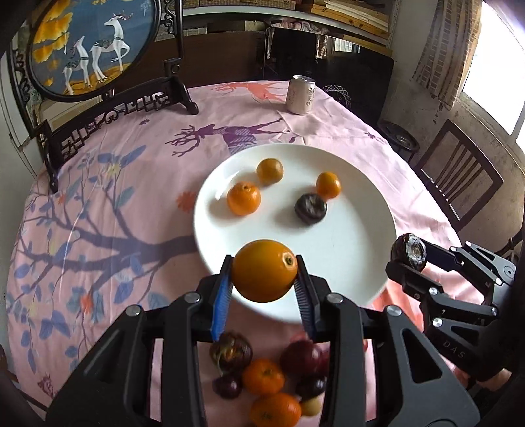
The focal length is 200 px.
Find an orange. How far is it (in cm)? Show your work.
Pixel: (264, 270)
Edges: (232, 262), (295, 280)
Apparent size = √((295 - 232)² + (280 - 262)²) = 66 px
Real size ≈ 3.4 cm
Distance = focal length × real size / apparent size = 200 × 3.4 / 66 = 10.3 cm
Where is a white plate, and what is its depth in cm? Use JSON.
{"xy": [361, 250], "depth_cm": 23.4}
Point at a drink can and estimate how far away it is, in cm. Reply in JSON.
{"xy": [301, 94], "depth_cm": 40.3}
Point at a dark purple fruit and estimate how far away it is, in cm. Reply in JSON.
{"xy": [310, 208], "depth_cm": 24.0}
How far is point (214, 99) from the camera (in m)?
0.46
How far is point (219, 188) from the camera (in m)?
0.25
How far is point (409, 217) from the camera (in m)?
0.27
